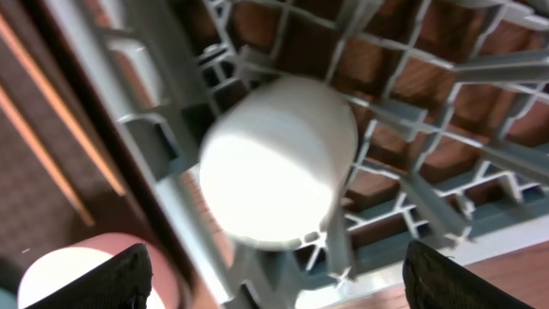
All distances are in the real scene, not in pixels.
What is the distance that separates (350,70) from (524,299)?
0.210 meters

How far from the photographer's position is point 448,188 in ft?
0.679

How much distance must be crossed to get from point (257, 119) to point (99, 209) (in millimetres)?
195

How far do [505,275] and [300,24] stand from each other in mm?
230

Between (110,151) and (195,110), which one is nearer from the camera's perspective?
(195,110)

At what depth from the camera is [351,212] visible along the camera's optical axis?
8.90 inches

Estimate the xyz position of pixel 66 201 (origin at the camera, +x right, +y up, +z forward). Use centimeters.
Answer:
(-17.7, -4.0, 25.8)

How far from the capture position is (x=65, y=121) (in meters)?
0.239

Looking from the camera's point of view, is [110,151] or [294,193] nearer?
[294,193]

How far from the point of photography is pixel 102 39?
0.415 ft

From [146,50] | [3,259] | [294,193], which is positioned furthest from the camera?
[3,259]

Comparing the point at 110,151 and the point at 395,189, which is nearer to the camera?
the point at 395,189

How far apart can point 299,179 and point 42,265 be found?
21.3 centimetres

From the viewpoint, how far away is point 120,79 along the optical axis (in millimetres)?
129

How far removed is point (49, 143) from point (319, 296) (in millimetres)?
243

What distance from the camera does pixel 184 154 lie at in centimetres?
15.2

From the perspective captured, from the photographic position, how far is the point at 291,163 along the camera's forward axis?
130 millimetres

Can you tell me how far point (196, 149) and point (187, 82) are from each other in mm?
45

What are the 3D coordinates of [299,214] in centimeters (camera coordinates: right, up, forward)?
(1.1, -2.6, 13.2)

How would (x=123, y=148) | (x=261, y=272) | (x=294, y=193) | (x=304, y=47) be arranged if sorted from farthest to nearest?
(x=123, y=148) > (x=304, y=47) > (x=261, y=272) > (x=294, y=193)

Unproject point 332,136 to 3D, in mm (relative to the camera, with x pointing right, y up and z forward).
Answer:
(27, 8, 145)

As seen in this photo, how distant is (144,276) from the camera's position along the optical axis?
0.092 m

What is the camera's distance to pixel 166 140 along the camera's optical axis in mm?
148
